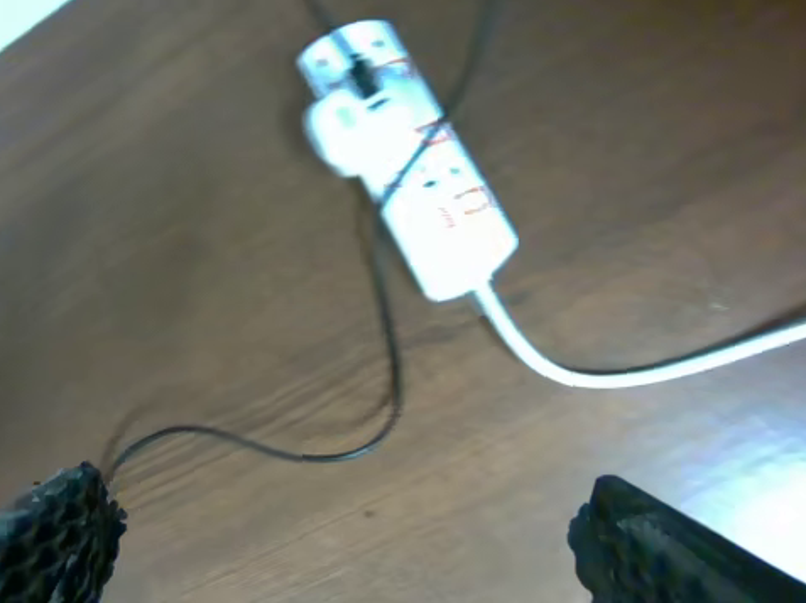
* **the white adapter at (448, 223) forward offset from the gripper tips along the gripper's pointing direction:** 27.5cm
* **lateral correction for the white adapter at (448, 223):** right
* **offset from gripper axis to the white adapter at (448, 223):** 6.1cm right; 3.4cm down
